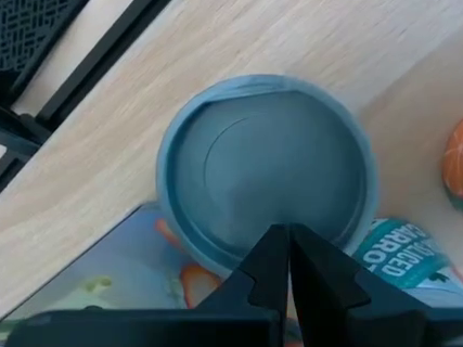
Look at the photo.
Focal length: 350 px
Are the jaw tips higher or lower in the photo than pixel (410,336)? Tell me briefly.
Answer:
The jaw tips are higher in the photo.
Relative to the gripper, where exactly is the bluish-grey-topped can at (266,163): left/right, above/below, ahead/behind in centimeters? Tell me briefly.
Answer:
Shift 0.6 cm left, 2.2 cm up and 0.9 cm forward.
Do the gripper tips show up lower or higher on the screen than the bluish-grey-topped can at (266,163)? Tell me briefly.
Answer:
The gripper tips are lower in the frame.
